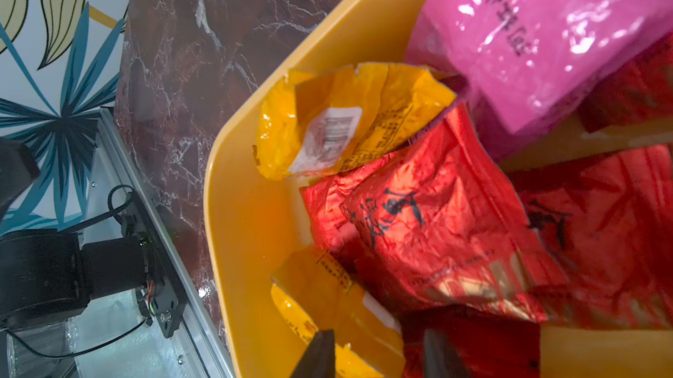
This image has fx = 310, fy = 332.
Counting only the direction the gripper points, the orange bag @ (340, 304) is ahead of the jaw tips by 1.9 centimeters.
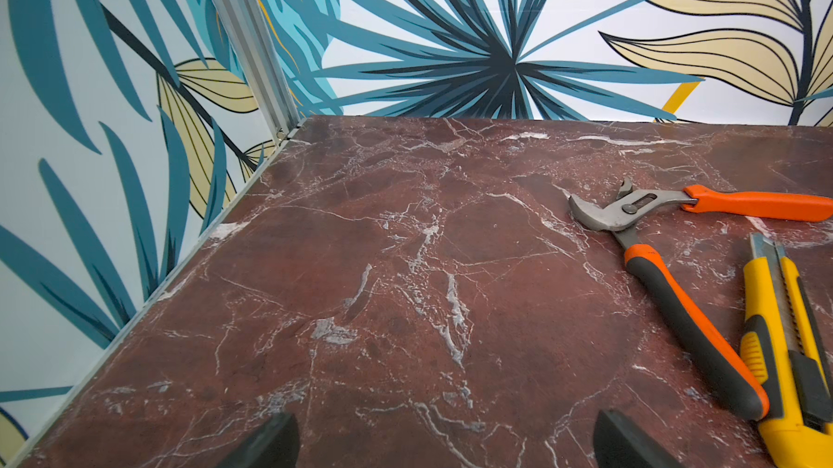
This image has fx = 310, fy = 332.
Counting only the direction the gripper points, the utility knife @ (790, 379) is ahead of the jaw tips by 5.2 centimeters.
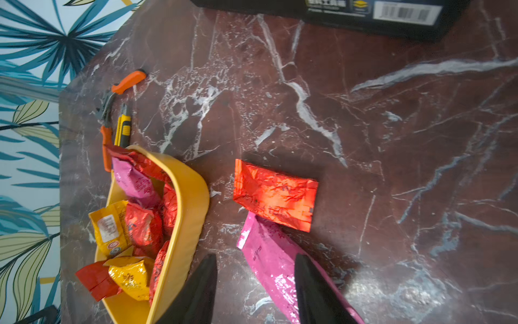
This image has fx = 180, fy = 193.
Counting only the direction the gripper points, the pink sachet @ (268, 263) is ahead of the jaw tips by 6.3 centimeters.
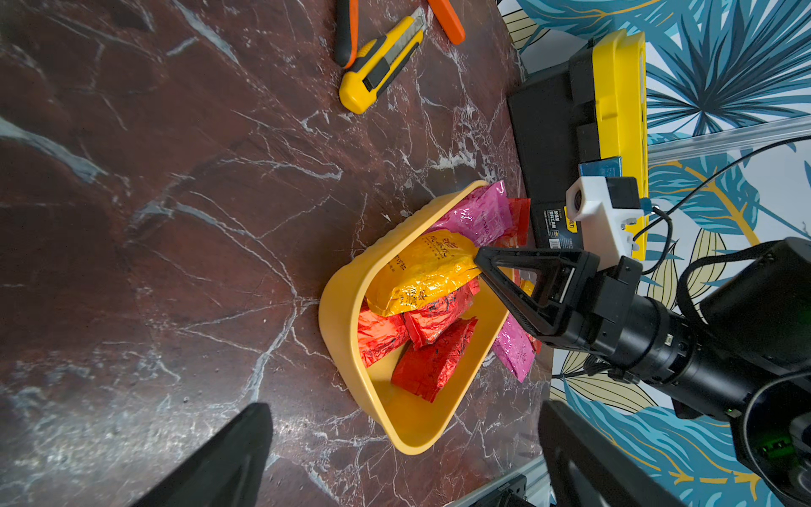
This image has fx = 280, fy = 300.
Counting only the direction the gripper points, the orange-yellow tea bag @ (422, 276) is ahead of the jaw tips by 13.4 centimeters.
